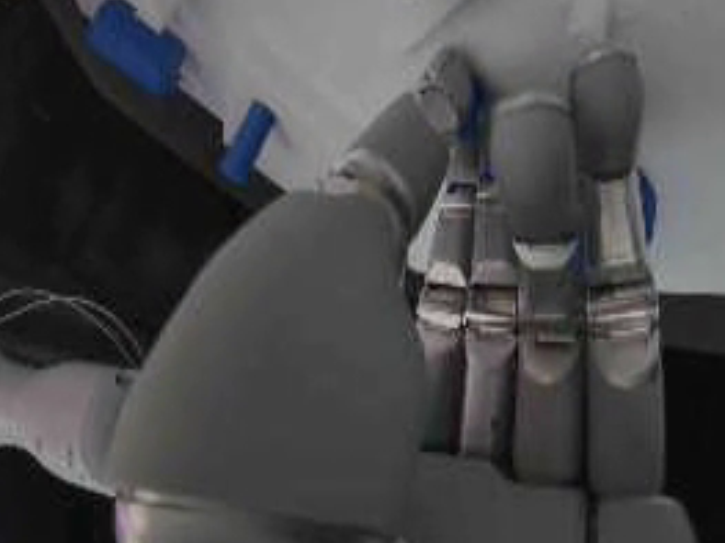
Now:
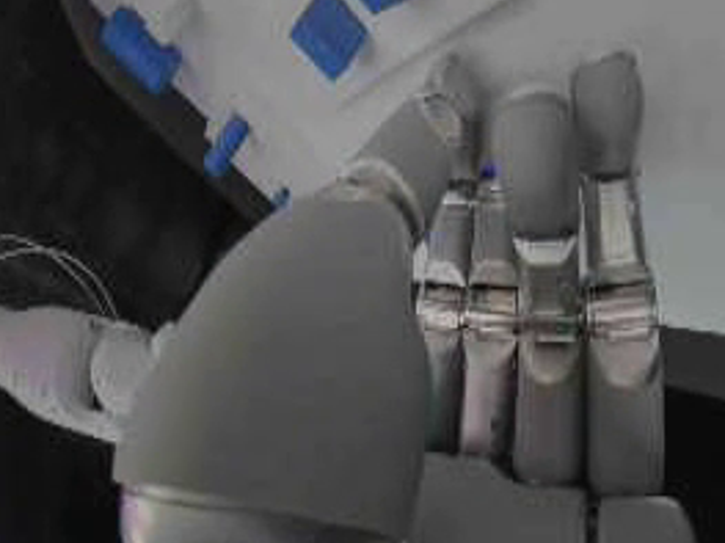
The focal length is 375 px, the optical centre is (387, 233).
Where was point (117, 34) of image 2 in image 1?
[108, 34]
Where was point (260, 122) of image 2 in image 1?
[288, 106]
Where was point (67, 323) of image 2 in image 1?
[90, 379]
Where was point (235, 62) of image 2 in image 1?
[251, 30]
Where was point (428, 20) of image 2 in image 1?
out of view
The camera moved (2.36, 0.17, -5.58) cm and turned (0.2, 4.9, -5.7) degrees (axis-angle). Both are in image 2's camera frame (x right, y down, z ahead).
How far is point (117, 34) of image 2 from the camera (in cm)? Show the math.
Same point in image 1: (108, 34)
Lens distortion: too large to triangulate
Depth ≈ 22.3 cm
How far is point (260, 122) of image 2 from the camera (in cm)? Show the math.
Same point in image 1: (288, 106)
Lens distortion: too large to triangulate
Depth ≈ 24.4 cm
